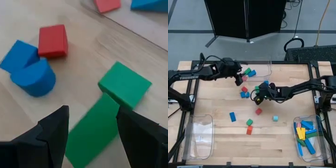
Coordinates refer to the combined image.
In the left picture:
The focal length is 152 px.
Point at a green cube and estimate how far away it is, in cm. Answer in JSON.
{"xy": [124, 86], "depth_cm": 13.2}
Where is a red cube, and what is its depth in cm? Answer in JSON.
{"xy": [52, 41], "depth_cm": 16.7}
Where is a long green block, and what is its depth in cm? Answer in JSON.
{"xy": [93, 126], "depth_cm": 12.8}
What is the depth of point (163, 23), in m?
0.180
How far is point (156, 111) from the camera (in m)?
0.139
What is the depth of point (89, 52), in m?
0.180
